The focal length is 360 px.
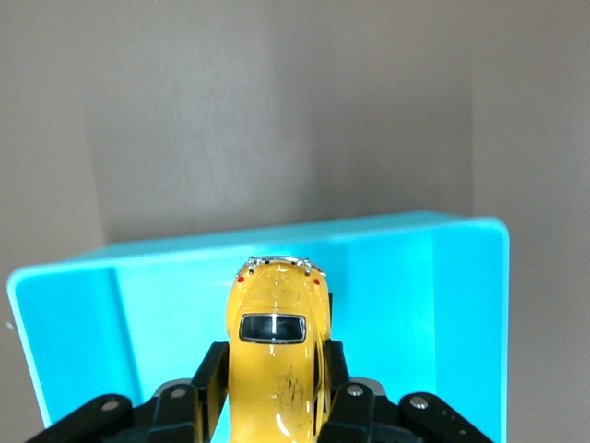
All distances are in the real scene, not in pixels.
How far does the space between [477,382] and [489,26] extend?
0.977ft

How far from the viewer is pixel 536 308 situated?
0.35 metres

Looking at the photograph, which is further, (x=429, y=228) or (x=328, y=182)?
(x=328, y=182)

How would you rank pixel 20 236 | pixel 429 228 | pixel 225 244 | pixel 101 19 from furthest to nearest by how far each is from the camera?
pixel 20 236
pixel 101 19
pixel 225 244
pixel 429 228

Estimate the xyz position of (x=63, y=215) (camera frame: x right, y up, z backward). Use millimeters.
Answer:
(-204, 9, -308)

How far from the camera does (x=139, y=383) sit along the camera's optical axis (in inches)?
13.38

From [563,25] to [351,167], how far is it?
213 mm

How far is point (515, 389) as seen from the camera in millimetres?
362

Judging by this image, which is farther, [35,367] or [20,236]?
[20,236]

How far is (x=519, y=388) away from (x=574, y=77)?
0.30 meters

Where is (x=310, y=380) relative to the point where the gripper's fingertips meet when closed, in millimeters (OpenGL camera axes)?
(15, 3, 27)

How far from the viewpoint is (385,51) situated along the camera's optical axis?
297 mm

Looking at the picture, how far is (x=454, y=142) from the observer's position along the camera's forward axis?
0.31m

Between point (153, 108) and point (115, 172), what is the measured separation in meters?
0.06

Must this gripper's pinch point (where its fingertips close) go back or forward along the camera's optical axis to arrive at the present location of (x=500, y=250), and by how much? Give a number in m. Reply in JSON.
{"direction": "forward", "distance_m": 0.076}

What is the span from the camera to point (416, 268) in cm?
33.4

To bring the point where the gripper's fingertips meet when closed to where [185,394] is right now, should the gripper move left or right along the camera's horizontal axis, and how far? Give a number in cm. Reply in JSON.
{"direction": "left", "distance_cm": 2.6}

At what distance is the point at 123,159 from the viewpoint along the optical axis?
0.992 ft

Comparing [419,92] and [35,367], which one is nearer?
[35,367]

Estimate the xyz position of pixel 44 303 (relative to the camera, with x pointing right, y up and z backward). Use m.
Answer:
(-0.172, -0.053, -0.240)

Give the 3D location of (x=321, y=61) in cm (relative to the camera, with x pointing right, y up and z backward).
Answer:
(1.9, 13.6, -29.6)

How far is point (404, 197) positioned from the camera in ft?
1.05

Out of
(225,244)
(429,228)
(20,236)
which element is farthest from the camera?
(20,236)

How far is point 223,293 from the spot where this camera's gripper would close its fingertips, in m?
0.17

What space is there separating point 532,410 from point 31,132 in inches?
21.33

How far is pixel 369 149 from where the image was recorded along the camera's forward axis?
311 millimetres

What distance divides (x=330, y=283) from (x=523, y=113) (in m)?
0.23
